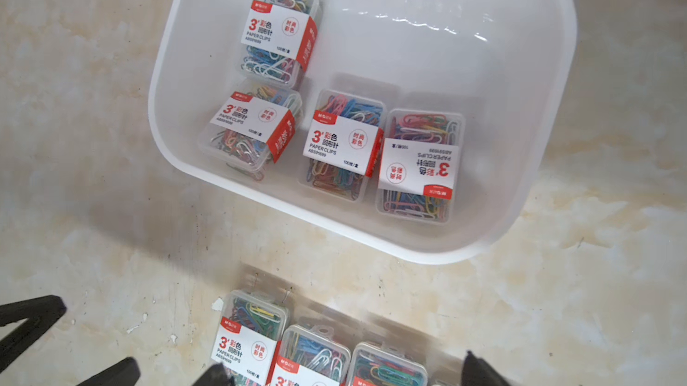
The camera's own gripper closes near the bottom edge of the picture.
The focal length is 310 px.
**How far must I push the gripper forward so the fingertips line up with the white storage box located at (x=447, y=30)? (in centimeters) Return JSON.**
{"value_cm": 20}

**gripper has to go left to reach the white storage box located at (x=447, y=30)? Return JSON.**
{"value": false}

